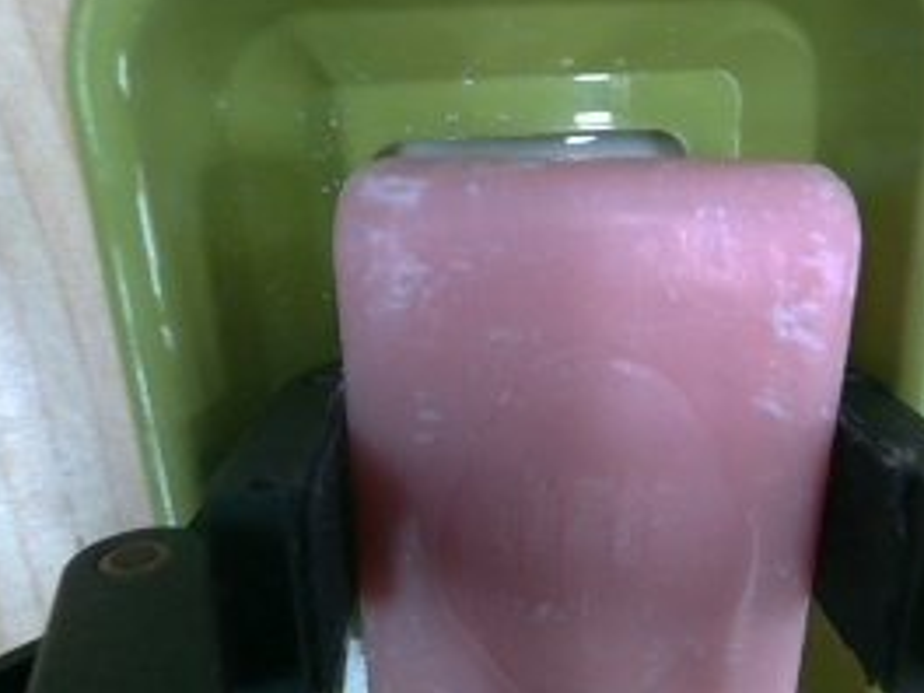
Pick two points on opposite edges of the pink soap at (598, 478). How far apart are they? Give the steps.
True size ≈ 4.4 cm
Opposite edges: (356, 476), (825, 481)
Size in pixels = sqrt((825 - 356)^2 + (481 - 476)^2) = 469 px
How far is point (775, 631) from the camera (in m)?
0.075
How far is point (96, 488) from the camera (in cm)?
11.5
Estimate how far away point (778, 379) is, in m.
0.067
